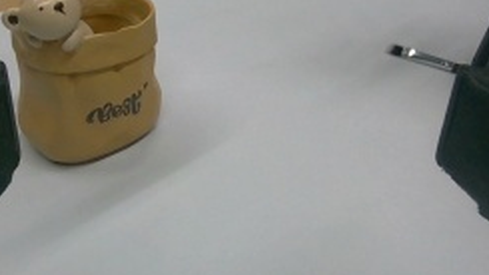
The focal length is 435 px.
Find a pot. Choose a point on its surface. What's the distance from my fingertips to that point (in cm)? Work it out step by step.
Where the fingertips would meet: at (216, 77), depth ≈ 10.8 cm
Pot: at (84, 82), depth ≈ 22.2 cm
Ahead = object depth - fingertip depth = 22.2 - 10.8 = 11.4 cm
Right of the fingertips ≈ -6.2 cm
Down from the fingertips ≈ -0.2 cm
Straight-line distance = sqrt(ahead^2 + right^2 + down^2) = sqrt(11.4^2 + (-6.2)^2 + (-0.2)^2) = 13.0 cm
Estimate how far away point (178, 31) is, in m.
0.402
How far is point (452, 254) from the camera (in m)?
0.203
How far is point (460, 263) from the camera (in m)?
0.199
